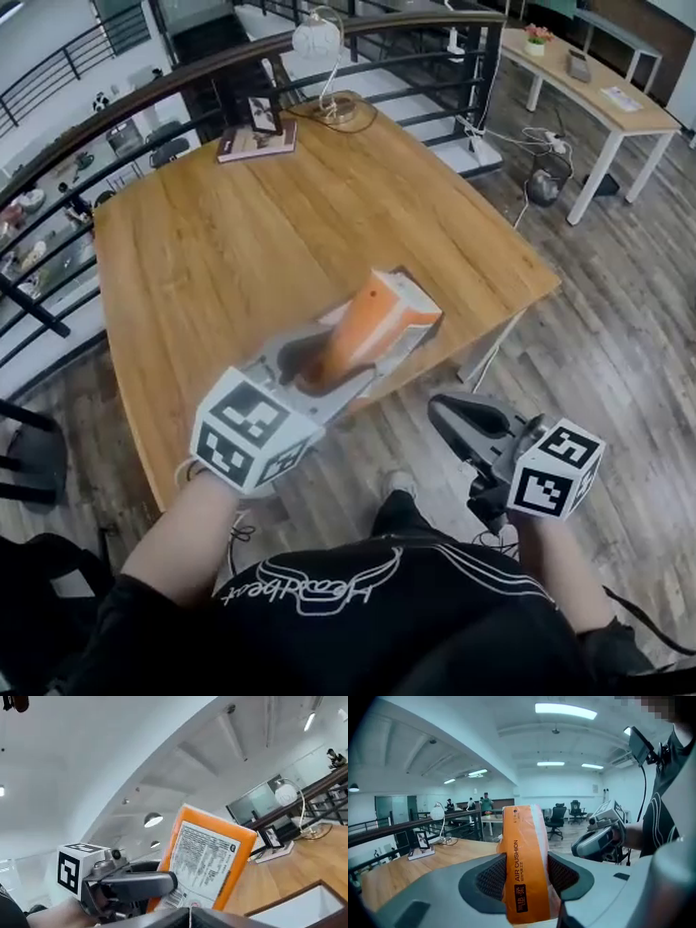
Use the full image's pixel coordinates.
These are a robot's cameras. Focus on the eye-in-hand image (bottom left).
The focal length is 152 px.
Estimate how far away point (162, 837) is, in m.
7.974
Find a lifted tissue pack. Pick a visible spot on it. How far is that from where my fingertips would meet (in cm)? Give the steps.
Where the fingertips would meet: at (178, 903), depth ≈ 10.7 cm
Lifted tissue pack: at (202, 854), depth ≈ 16.9 cm
Forward = object depth - fingertip depth = 16.9 - 10.7 = 6.2 cm
Right of the fingertips ≈ 2.4 cm
Down from the fingertips ≈ -2.8 cm
Straight-line distance = √(forward² + right² + down²) = √(6.2² + 2.4² + (-2.8)²) = 7.2 cm
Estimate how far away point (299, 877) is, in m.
0.502
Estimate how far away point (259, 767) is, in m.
6.072
